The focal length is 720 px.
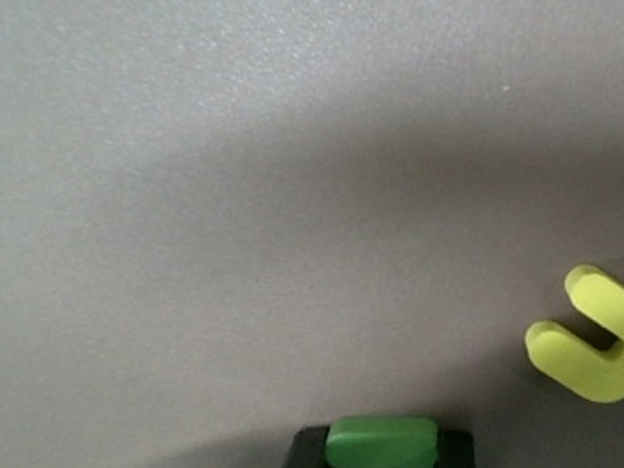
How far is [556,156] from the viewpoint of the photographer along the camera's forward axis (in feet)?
0.45

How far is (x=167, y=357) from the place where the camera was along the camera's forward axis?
16.1 cm

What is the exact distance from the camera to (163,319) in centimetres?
15.9

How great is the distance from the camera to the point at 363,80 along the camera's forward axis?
14.2 cm

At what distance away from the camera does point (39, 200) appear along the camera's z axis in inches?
6.21

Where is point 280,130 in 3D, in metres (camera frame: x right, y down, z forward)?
(-0.006, -0.021, 0.147)

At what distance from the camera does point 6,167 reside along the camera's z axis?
0.516 feet

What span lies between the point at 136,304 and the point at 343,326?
0.144 feet

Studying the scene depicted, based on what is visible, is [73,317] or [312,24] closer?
[312,24]

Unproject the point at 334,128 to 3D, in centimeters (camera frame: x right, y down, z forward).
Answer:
(0.5, -2.1, 14.5)

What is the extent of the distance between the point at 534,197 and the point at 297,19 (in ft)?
0.19

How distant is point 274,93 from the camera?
14.5 centimetres

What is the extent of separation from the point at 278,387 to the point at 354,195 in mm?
45

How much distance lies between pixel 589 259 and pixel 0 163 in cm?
12.3

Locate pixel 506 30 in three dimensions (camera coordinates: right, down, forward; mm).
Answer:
(38, -40, 135)

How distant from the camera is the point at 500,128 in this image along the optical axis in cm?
13.9

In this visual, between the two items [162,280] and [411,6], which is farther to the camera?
[162,280]

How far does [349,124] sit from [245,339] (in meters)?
0.05

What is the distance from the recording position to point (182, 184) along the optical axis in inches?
5.99

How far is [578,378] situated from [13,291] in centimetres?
11.9

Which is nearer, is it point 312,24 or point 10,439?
point 312,24
